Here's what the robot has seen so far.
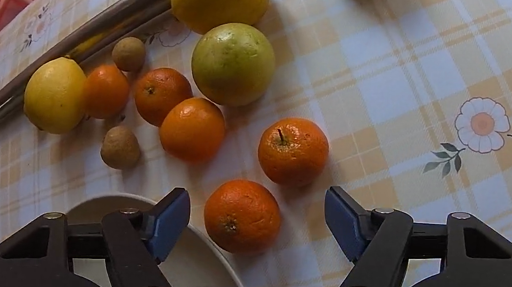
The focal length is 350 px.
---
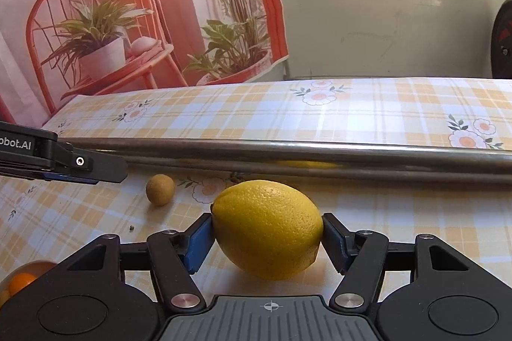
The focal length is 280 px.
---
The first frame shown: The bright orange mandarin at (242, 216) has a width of 4cm.
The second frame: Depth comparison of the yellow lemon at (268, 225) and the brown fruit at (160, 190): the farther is the brown fruit.
